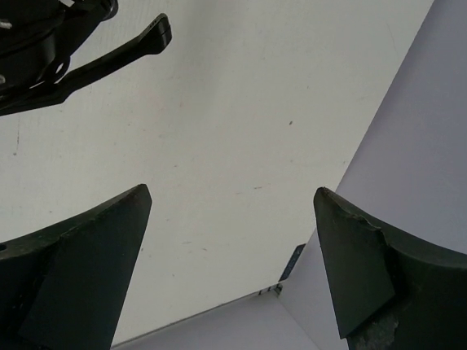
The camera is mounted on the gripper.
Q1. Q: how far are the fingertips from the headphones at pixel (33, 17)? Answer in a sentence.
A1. From the end effector fingertips to the headphones at pixel (33, 17) it is 122 mm.

